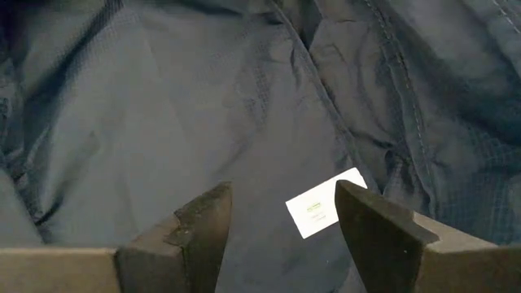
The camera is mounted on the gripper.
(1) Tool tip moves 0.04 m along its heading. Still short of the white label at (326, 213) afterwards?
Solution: Yes.
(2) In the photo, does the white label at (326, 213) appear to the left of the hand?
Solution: No.
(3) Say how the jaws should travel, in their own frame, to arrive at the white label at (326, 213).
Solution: Right: 0.045 m, down: 0.075 m and forward: 0.099 m.
